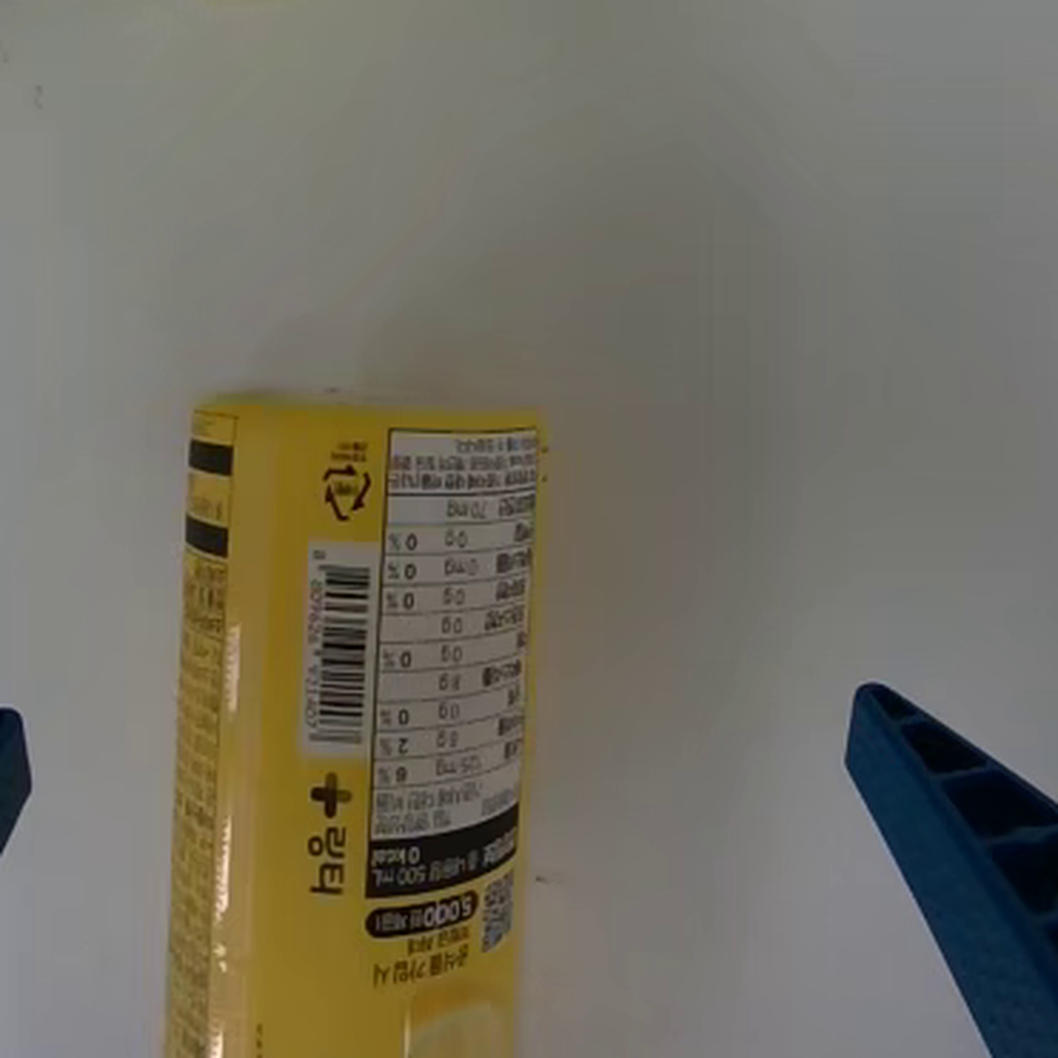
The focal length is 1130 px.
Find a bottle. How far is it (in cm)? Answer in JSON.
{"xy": [355, 834], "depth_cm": 17.3}
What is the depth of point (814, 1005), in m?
0.212
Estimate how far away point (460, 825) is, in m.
0.179
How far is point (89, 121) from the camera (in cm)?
25.5
